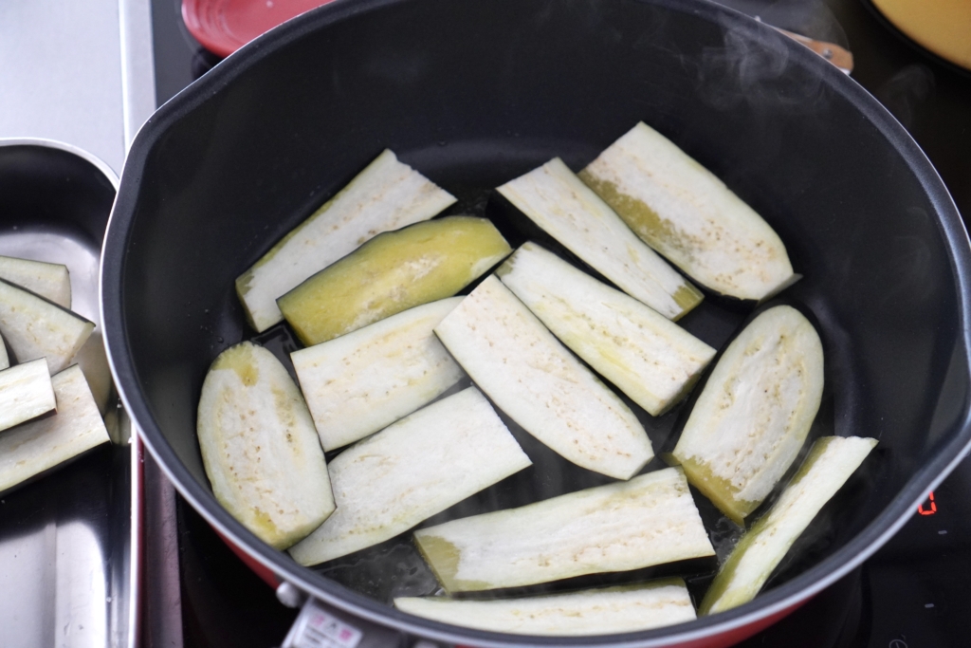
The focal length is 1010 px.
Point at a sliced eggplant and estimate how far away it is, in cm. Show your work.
Position in the image: (566, 610)
Edges: (397, 607), (691, 607)
Apparent span = 691 - 397 = 294 px
Physical span ≈ 8.3 cm
Depth = focal length × physical span / apparent span = 1010 × 8.3 / 294 = 28.5 cm
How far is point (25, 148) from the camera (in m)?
0.344
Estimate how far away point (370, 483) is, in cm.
31.0
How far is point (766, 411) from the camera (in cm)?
33.2
